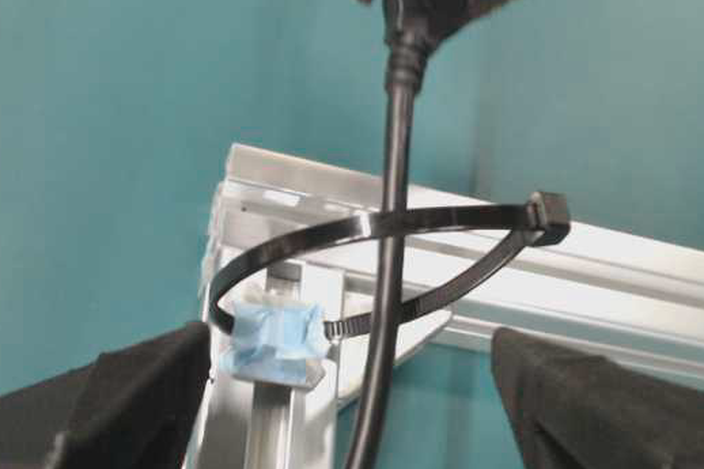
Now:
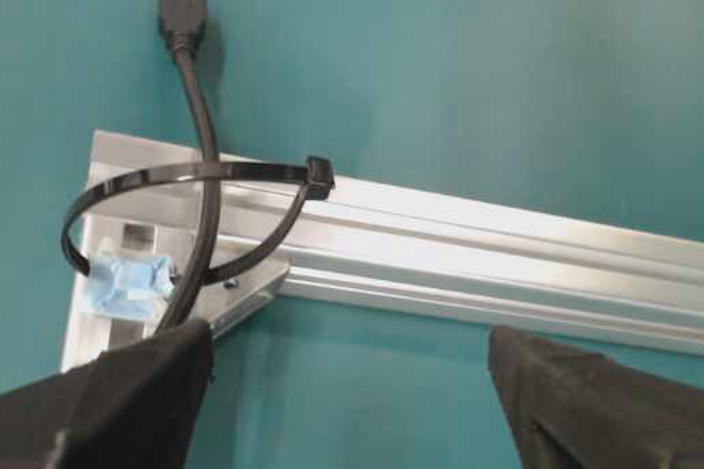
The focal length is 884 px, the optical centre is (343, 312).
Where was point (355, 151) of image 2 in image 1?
[509, 168]
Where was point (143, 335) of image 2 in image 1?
[290, 402]
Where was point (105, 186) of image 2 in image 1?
[281, 244]
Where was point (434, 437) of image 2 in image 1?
out of view
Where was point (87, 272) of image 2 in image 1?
[230, 328]
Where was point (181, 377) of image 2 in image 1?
on the gripper
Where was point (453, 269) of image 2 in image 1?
[643, 324]
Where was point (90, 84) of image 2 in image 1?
[212, 80]
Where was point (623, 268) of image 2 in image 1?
out of view
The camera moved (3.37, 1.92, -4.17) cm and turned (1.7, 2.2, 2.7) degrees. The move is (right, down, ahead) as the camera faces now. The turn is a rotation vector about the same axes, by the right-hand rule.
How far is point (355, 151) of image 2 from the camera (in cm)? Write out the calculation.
Match in image 1: (509, 168)
Lens distortion: small
Corrected for the turn = (509, 168) rotated by (-1.7, -2.2, -2.7) degrees = (467, 189)
Shift in x = 467 - 355 = 112 px
Pixels from centre = 467 - 343 = 124 px
Depth = (focal length * move right - pixels from centre * move ahead) / shift = (884 * 3.37 - 124 * (-4.17)) / 112 = (2979.08 - (-517.08)) / 112 = 3496.16 / 112 = 31.2 cm
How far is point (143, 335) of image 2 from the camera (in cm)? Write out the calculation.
Match in image 1: (290, 402)
Lens distortion: small
Corrected for the turn = (290, 402) rotated by (-1.7, -2.2, -2.7) degrees = (261, 432)
Shift in x = 261 - 143 = 118 px
Pixels from centre = 261 - 343 = -82 px
Depth = (focal length * move right - pixels from centre * move ahead) / shift = (884 * 3.37 - (-82) * (-4.17)) / 118 = (2979.08 - 341.94) / 118 = 2637.14 / 118 = 22.3 cm
